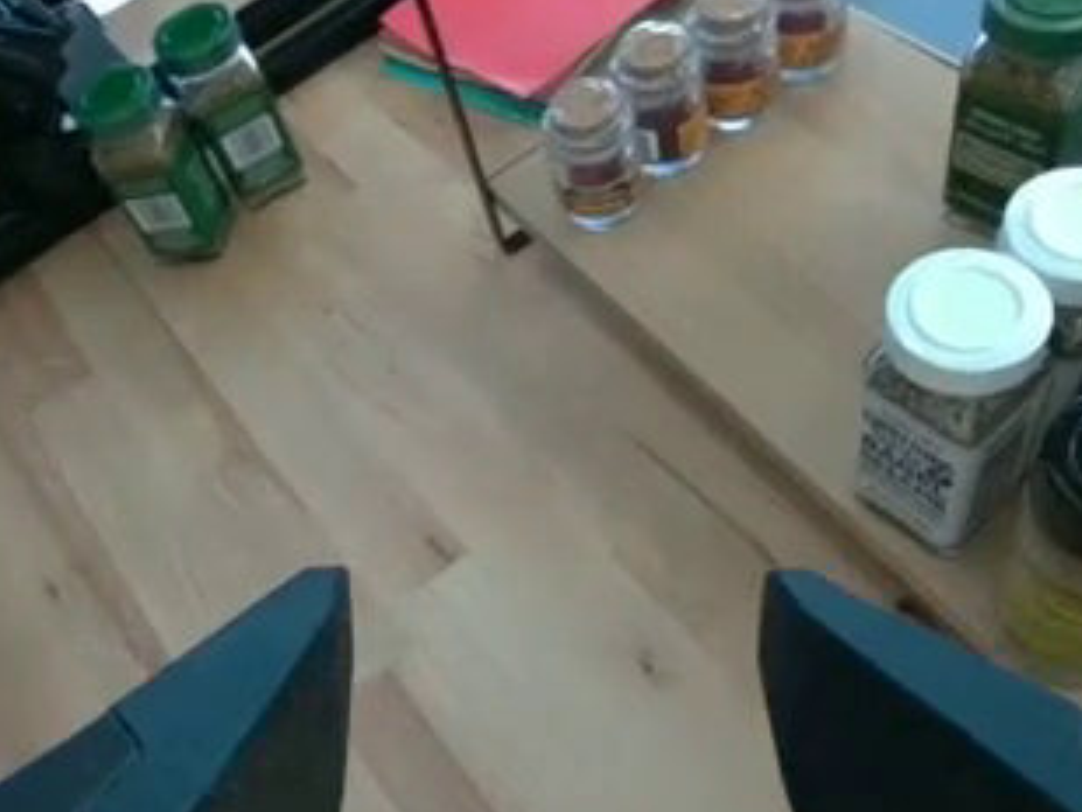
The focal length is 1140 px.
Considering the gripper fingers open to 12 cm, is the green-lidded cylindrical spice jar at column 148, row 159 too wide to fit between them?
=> No.
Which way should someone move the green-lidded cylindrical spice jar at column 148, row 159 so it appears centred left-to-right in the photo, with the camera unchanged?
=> Right.
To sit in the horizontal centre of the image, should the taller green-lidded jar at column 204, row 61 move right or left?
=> Right.
